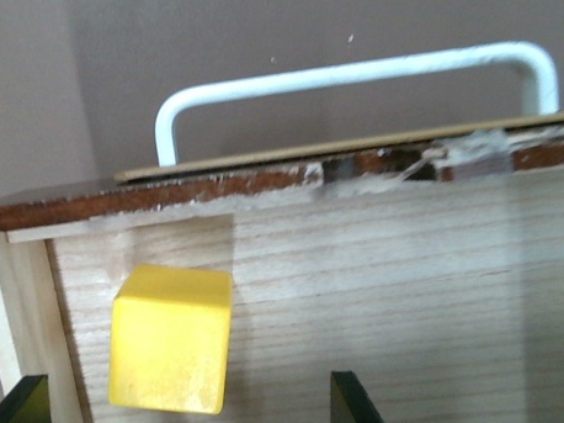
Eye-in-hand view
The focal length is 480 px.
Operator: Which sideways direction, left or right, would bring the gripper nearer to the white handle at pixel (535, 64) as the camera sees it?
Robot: right
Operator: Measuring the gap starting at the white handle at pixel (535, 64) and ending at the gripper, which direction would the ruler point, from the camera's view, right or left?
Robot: left
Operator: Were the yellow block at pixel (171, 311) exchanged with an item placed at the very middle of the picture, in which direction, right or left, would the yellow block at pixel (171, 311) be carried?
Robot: right
